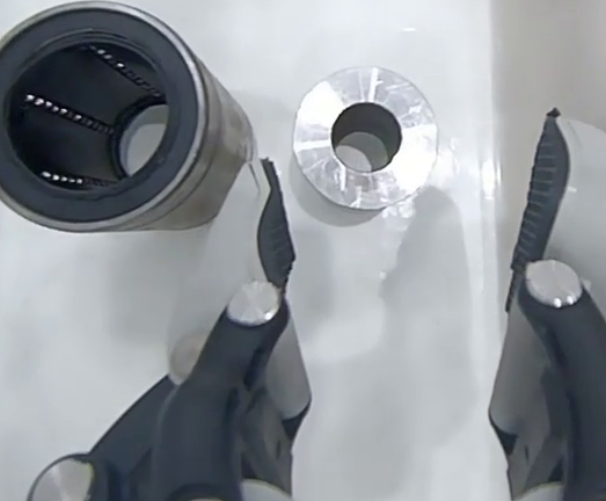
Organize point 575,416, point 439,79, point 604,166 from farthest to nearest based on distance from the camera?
point 439,79, point 604,166, point 575,416

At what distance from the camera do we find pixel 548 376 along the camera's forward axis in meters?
0.077

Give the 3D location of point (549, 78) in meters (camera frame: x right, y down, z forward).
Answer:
(0.073, -0.051, 0.153)

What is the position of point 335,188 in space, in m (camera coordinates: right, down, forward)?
(0.007, -0.016, 0.145)

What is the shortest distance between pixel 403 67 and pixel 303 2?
4.3 centimetres

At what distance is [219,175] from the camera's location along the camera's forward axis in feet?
0.510

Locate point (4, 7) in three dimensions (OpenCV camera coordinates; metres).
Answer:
(-0.103, -0.084, 0.203)

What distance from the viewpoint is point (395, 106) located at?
5.56 inches

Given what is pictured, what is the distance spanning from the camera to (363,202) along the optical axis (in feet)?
0.473

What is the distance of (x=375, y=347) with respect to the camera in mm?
197

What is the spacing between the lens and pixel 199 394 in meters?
0.082

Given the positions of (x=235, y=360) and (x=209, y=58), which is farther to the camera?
(x=209, y=58)

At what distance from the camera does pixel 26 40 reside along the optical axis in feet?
0.432

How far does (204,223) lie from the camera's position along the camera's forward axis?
19.4 centimetres

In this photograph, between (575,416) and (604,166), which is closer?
(575,416)

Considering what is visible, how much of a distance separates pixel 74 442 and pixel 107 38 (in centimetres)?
13.5

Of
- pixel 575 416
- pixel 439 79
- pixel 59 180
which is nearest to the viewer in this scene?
pixel 575 416

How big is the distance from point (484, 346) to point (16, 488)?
0.158m

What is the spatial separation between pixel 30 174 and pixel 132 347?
8.5 centimetres

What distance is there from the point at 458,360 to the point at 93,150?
0.135 metres

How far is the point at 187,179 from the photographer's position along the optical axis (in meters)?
0.131

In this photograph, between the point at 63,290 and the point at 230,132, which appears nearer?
the point at 230,132
